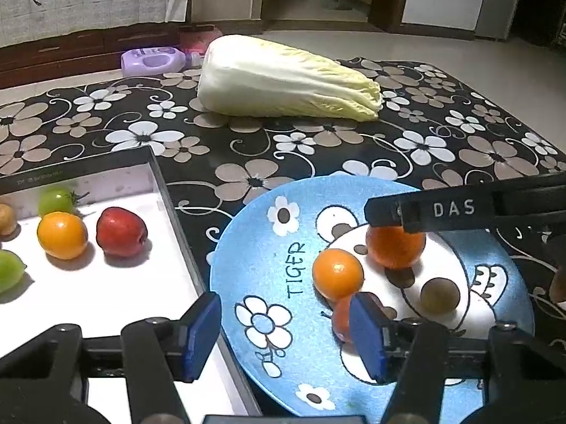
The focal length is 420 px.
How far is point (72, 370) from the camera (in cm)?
7.2
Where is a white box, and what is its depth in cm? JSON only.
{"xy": [65, 301], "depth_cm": 23.4}
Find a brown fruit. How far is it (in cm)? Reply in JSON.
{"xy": [440, 295], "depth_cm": 24.9}
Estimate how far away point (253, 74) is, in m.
0.396
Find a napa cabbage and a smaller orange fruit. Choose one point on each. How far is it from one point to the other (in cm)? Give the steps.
Napa cabbage: at (287, 87), depth ≈ 41.4 cm
Smaller orange fruit: at (337, 273), depth ≈ 24.6 cm
Offset across the image ≈ 16.4 cm
Depth offset = 41.4 - 24.6 = 16.8 cm
Distance = √(offset across the image² + depth offset²) = √(16.4² + 16.8²) = 23.5 cm
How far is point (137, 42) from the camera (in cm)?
157.5
